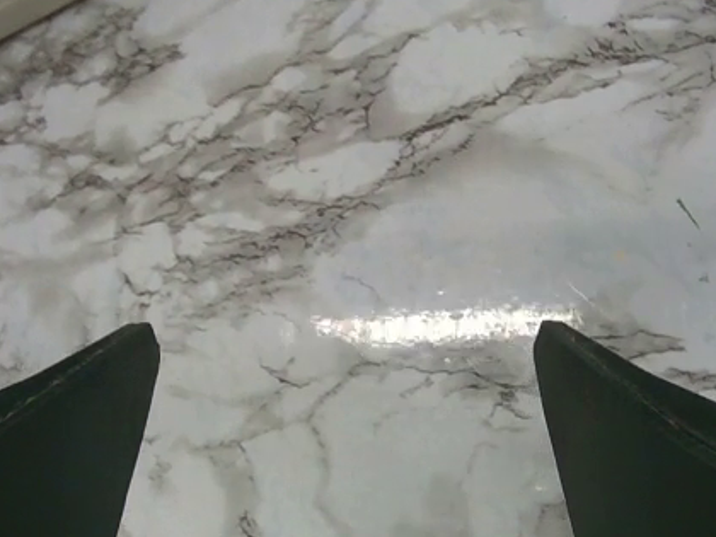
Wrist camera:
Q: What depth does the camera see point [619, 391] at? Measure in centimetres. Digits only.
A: 10.0
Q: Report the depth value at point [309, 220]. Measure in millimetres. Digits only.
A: 327
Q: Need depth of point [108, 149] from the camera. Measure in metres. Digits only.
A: 0.410
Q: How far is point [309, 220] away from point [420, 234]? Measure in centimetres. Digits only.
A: 6.0
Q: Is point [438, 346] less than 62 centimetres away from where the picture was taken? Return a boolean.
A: True
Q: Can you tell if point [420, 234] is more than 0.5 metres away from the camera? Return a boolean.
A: False
